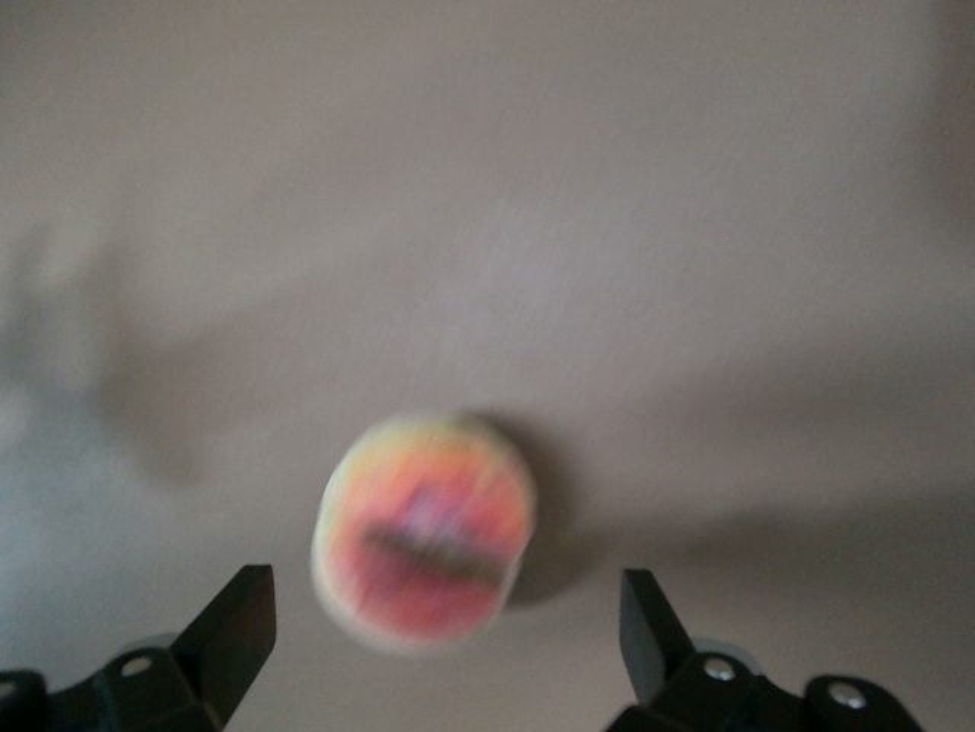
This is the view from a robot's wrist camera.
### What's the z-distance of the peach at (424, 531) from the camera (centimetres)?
20.9

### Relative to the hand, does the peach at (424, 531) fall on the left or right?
left

